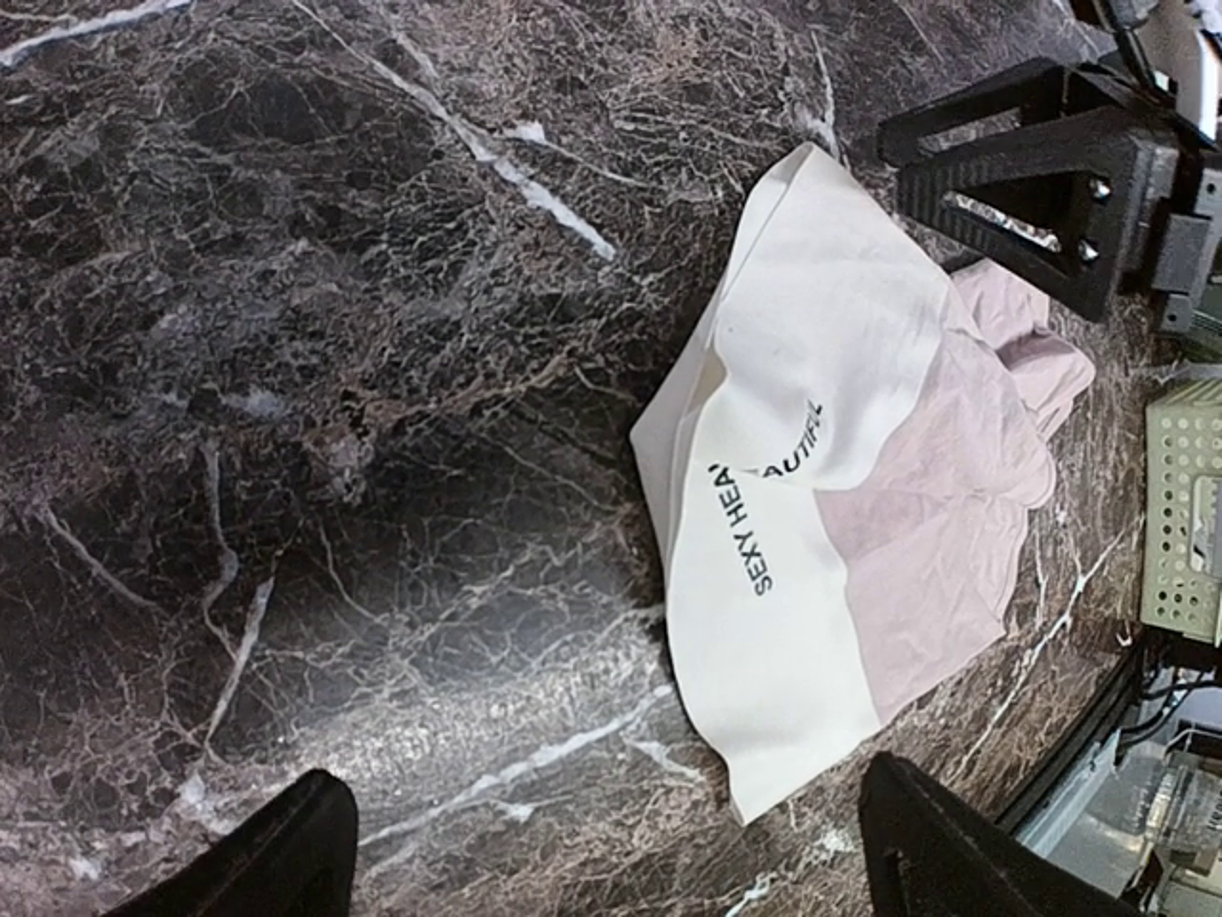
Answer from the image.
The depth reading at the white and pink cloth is 0.201 m.
